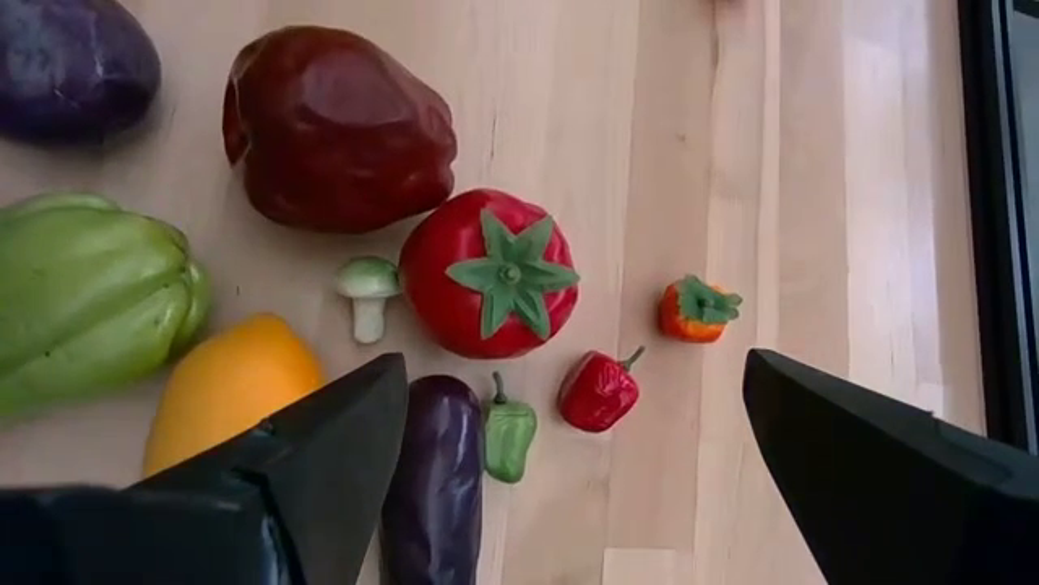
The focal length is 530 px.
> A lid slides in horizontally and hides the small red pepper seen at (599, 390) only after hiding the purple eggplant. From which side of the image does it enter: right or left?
Left.
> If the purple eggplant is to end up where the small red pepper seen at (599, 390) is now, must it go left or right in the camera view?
Right.
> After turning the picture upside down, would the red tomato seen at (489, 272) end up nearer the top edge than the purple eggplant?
No.
